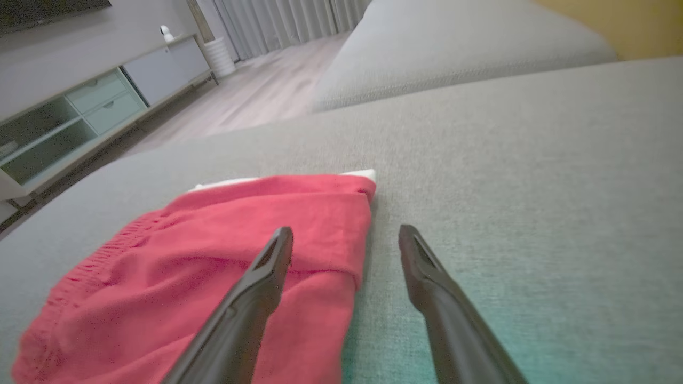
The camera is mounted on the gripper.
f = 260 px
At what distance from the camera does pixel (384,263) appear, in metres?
It's roughly 0.14 meters from the lens.

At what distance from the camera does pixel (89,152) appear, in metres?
It's roughly 1.65 meters from the lens.

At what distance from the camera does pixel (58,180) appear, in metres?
It's roughly 1.59 meters from the lens.

